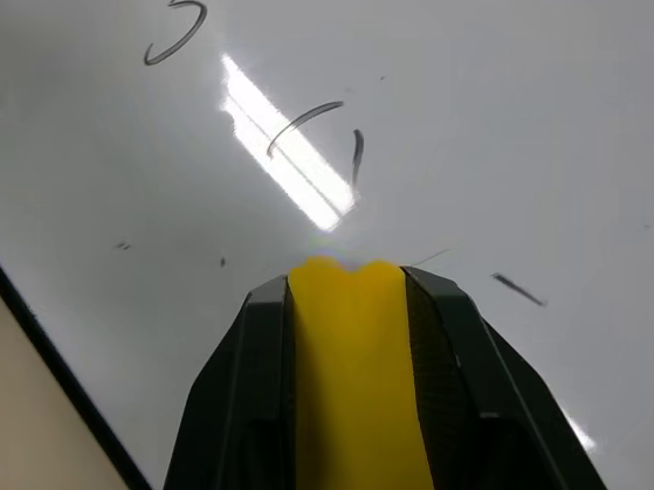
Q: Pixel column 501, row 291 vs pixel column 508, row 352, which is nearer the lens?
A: Pixel column 508, row 352
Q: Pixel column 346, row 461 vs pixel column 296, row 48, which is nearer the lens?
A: Pixel column 346, row 461
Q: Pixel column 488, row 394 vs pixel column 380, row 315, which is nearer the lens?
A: Pixel column 488, row 394
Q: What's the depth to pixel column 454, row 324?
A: 7.4 centimeters
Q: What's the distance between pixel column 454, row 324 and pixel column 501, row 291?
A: 5.1 centimeters
